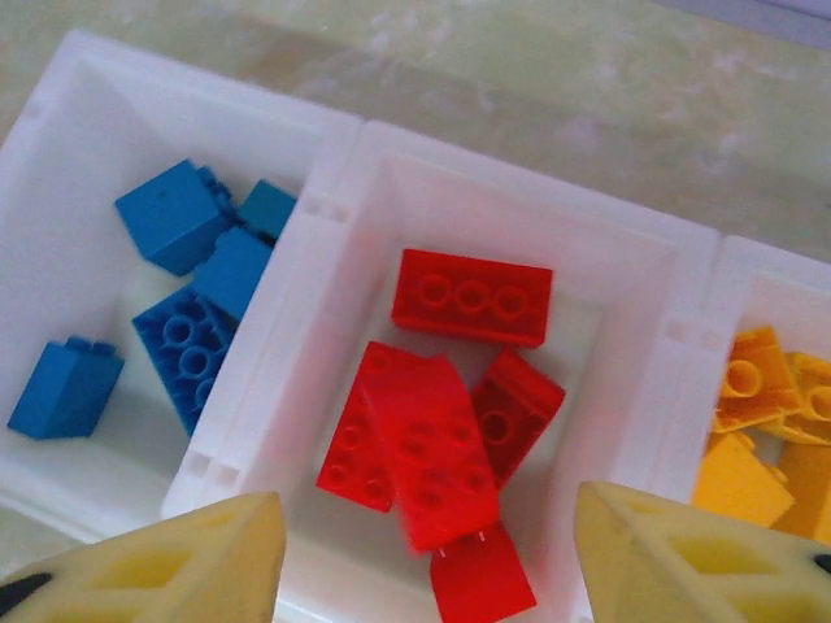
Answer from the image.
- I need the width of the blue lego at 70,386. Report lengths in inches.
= 1.3
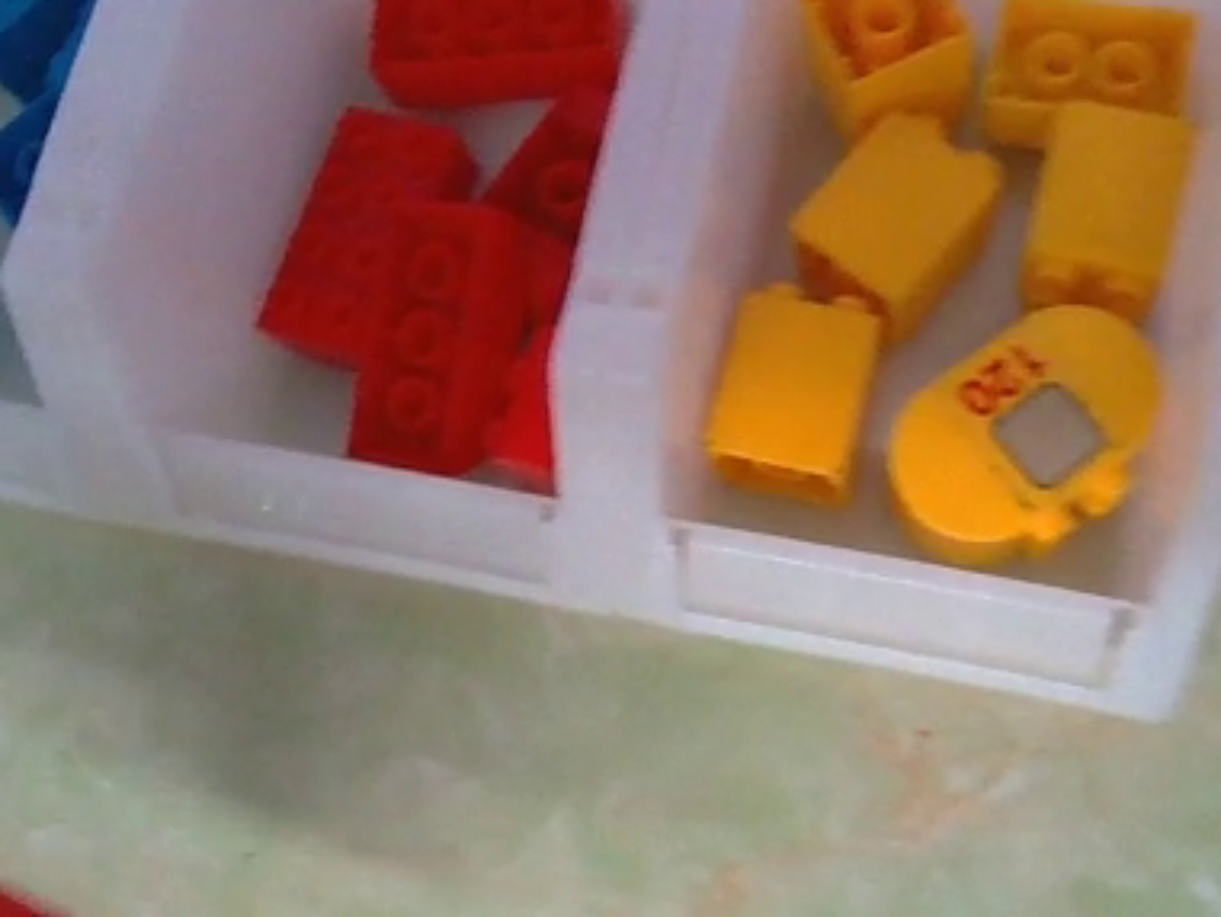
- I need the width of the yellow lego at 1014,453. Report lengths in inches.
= 1.7
